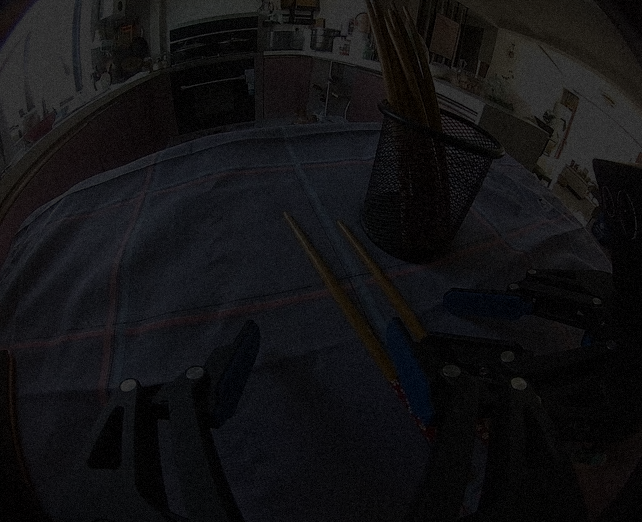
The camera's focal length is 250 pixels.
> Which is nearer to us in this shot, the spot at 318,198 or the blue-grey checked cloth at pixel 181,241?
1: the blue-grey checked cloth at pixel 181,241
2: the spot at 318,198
1
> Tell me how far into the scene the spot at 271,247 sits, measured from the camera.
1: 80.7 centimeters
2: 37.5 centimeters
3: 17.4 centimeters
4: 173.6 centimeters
3
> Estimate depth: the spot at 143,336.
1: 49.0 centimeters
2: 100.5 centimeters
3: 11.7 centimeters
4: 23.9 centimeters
3
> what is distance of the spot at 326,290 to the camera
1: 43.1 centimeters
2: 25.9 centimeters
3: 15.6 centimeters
3
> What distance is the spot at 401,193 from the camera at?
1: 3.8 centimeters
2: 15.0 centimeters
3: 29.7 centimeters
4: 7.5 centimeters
2
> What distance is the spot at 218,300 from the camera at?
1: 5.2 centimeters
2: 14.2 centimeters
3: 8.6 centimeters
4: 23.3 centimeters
2
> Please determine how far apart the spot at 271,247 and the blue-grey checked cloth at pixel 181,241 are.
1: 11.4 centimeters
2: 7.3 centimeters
2
